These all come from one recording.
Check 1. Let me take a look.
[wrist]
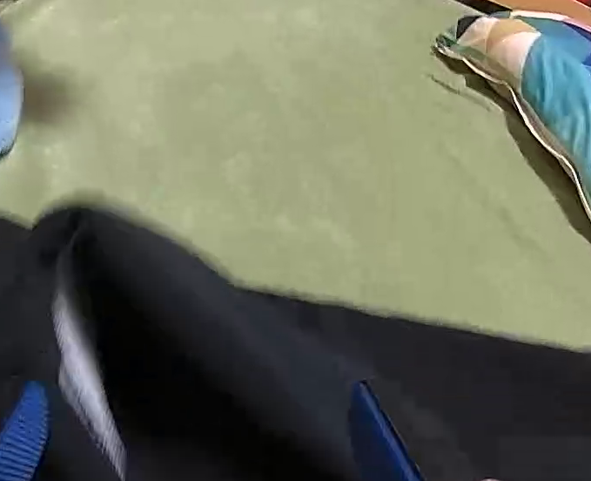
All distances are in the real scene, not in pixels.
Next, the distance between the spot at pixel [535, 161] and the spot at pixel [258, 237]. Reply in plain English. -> It's about 326mm.
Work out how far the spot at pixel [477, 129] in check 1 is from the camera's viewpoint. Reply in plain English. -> Looks like 516mm.
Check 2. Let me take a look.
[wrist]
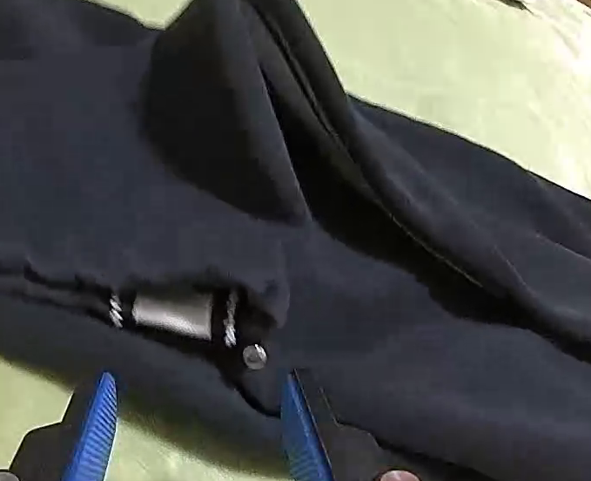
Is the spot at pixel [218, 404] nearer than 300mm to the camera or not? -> Yes
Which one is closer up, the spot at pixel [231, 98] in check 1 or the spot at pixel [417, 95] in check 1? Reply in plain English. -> The closer one is the spot at pixel [231, 98] in check 1.
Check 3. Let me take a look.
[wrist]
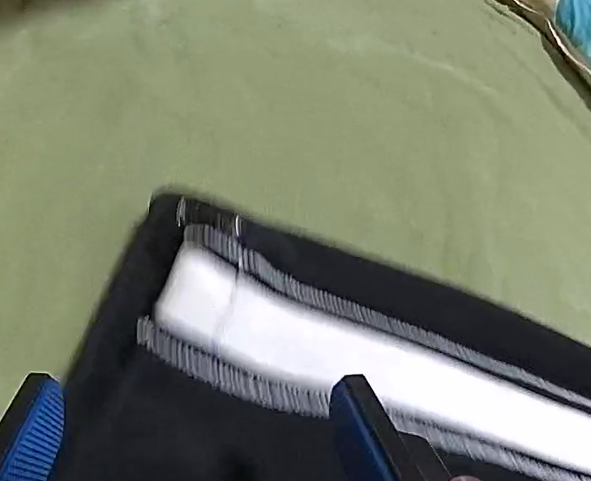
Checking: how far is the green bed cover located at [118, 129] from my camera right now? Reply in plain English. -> Looks like 264mm.
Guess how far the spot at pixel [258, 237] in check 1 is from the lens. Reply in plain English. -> Maybe 332mm.
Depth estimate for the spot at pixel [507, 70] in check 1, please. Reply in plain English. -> 525mm from the camera.
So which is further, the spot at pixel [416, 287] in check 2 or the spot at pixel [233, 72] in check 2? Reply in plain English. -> The spot at pixel [416, 287] in check 2, by depth.
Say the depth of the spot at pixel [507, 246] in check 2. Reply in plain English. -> Somewhere near 285mm.
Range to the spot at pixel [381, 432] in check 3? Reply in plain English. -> The camera is 99mm from the spot at pixel [381, 432] in check 3.
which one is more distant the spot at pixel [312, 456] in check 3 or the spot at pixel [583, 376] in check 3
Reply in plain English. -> The spot at pixel [583, 376] in check 3 is further.
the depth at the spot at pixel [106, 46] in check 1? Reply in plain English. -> Its depth is about 470mm.
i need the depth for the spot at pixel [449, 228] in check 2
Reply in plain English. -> That's 243mm.
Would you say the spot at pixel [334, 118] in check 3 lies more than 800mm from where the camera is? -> No
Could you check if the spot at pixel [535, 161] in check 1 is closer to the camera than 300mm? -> No
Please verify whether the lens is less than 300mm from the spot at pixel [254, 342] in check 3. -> Yes
